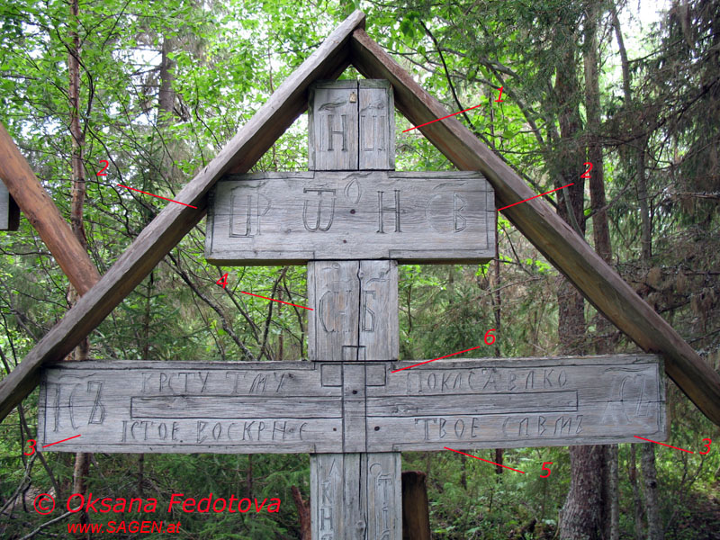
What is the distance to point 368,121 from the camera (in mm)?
2352

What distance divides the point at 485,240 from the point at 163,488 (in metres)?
4.29

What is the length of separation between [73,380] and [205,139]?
5.81m

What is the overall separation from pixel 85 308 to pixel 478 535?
6.07m

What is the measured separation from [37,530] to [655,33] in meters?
6.52

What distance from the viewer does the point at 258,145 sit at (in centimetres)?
242

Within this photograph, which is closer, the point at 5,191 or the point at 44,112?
the point at 5,191

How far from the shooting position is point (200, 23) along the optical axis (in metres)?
5.64

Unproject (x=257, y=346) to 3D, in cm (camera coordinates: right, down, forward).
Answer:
(-128, 95, 654)

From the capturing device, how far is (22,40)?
16.3ft

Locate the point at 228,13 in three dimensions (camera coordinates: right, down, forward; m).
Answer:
(-2.26, -4.40, 8.98)

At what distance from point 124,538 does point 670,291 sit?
16.4 feet

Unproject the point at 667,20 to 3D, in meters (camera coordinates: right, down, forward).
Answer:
(2.65, -2.16, 4.52)

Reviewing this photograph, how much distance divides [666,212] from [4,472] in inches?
267

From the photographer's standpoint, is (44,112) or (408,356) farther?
(408,356)

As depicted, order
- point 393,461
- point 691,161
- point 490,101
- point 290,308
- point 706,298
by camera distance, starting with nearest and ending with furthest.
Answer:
point 393,461
point 706,298
point 691,161
point 490,101
point 290,308

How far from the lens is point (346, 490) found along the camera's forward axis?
222 centimetres

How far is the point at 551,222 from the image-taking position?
2.22 m

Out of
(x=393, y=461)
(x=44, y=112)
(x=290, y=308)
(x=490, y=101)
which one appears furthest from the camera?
(x=290, y=308)

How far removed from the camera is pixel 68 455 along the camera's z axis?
531 centimetres

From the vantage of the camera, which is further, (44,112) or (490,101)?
(490,101)

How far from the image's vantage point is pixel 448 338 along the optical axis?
6965 mm

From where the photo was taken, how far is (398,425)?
225cm
